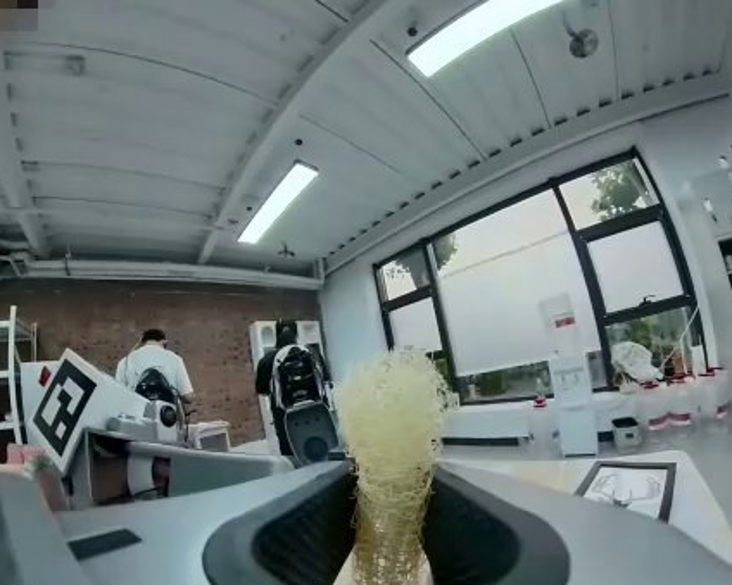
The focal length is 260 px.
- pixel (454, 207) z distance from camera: 287.7 centimeters
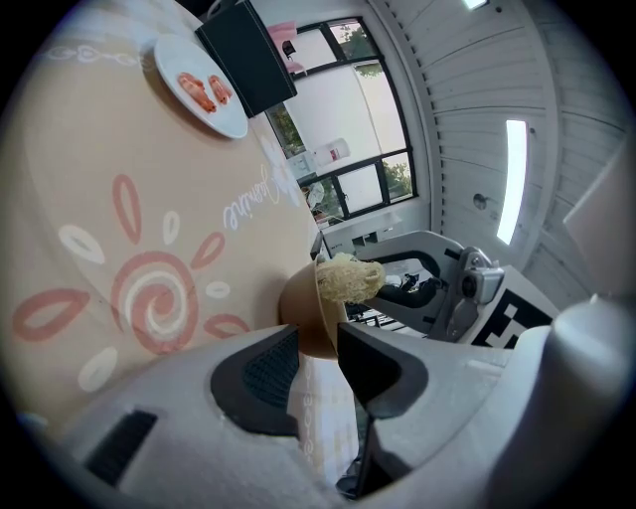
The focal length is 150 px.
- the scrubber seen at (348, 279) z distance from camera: 13.4 centimeters
